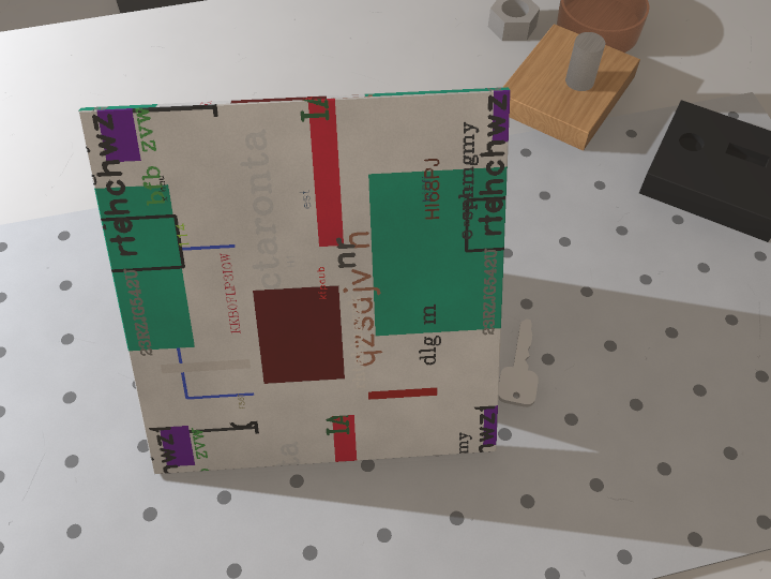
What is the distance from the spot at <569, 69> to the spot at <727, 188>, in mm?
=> 131
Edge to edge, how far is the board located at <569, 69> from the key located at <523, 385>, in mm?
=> 142
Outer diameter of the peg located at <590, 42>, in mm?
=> 20
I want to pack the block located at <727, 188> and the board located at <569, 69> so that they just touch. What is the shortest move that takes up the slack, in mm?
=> 39
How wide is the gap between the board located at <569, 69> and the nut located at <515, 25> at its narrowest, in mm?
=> 16
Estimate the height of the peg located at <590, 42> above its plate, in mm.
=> 34
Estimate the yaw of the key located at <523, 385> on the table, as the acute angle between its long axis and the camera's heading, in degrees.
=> 13
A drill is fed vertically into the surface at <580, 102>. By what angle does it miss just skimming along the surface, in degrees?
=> 90
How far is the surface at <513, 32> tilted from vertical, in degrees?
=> 0
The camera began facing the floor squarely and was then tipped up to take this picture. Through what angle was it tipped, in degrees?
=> 33
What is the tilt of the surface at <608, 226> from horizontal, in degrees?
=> 0
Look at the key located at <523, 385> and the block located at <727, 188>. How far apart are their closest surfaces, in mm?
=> 126
